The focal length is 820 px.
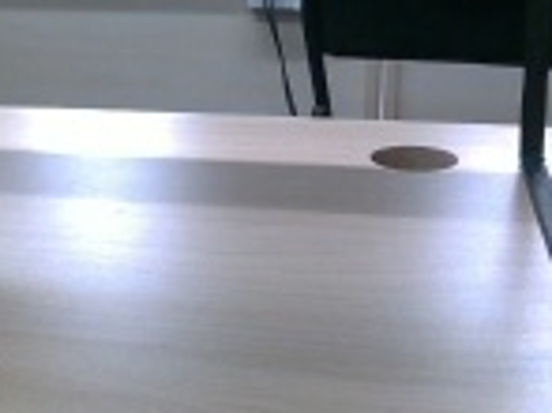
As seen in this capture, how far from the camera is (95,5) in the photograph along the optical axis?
1403 millimetres

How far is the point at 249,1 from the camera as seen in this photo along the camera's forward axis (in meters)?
1.342

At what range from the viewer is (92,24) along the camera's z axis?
1414 mm

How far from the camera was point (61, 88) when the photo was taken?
1.470 m

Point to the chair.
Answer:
[486, 16]
